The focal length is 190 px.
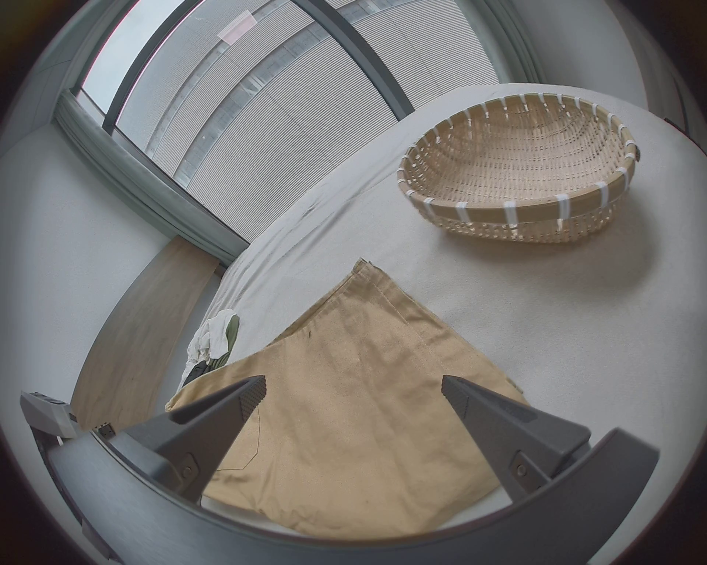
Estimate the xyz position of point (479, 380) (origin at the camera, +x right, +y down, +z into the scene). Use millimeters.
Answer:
(90, 69, 111)

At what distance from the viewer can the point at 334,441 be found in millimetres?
149

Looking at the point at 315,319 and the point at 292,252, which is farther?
the point at 292,252

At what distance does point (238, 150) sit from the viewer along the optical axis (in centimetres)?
91.6

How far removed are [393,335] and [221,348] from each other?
1.695 ft

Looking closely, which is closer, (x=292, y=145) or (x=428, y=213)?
(x=428, y=213)

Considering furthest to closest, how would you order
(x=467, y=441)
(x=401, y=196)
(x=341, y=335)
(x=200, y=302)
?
(x=200, y=302) > (x=401, y=196) > (x=341, y=335) > (x=467, y=441)

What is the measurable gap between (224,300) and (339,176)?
74.5 centimetres

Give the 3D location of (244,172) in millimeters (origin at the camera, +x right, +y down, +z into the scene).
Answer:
(-680, -696, 1002)

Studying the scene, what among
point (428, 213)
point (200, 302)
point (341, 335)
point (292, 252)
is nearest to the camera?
point (428, 213)

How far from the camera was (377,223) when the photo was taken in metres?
0.321

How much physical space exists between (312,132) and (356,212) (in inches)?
36.13

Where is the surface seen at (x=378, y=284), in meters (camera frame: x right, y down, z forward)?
(0.032, 0.003, 0.232)

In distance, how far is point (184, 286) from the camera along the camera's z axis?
95.0 centimetres

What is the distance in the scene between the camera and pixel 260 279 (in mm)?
573

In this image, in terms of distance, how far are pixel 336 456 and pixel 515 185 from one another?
366 mm

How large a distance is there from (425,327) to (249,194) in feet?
4.393

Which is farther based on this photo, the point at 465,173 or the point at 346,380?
the point at 465,173

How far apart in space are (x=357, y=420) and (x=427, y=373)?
0.254 ft

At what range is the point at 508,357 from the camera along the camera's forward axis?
4.19 inches

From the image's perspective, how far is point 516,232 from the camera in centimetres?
10.7

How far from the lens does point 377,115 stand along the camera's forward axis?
0.895m

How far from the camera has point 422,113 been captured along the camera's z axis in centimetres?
62.0
